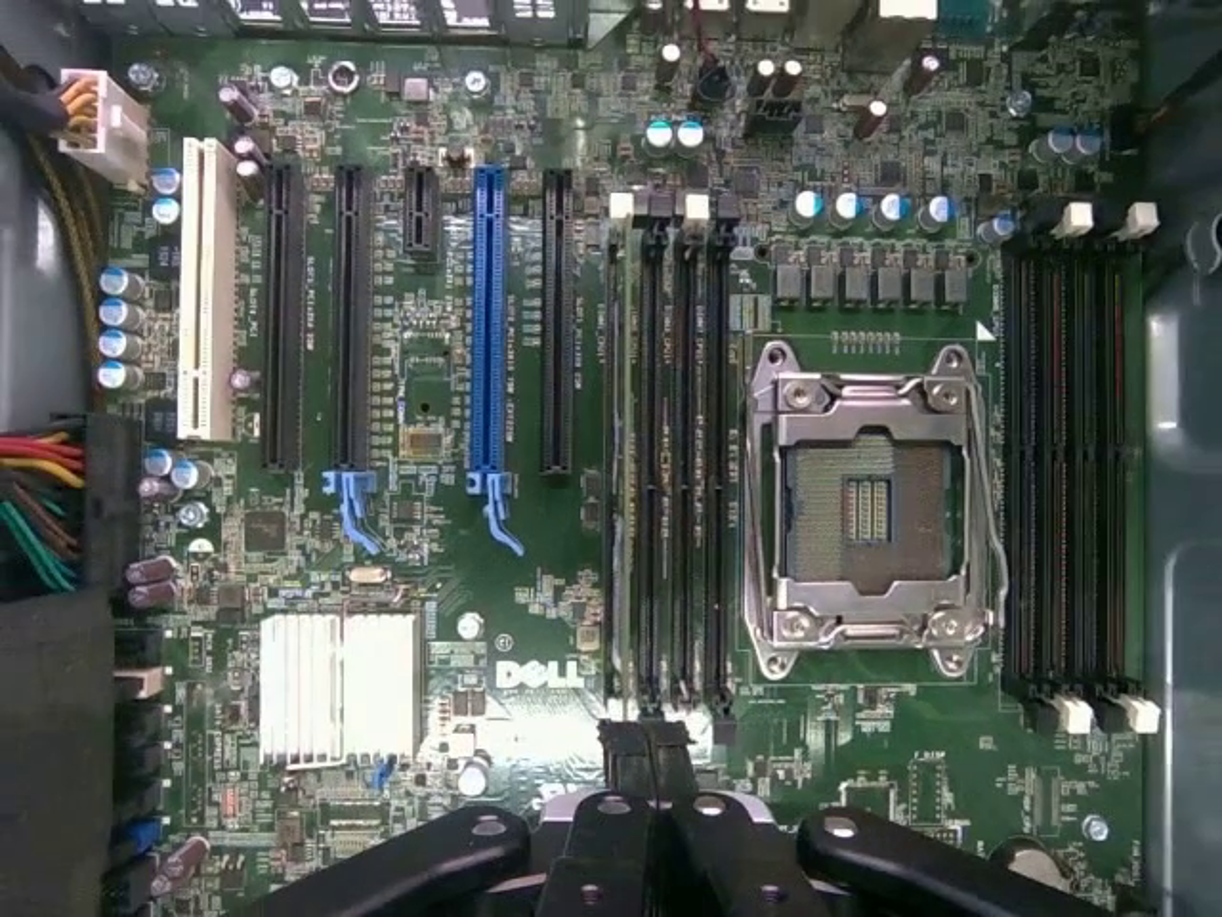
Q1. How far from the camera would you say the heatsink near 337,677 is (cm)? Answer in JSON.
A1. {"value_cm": 21.6}

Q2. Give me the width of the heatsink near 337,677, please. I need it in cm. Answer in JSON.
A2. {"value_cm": 4.5}

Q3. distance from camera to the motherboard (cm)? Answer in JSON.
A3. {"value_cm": 22.9}

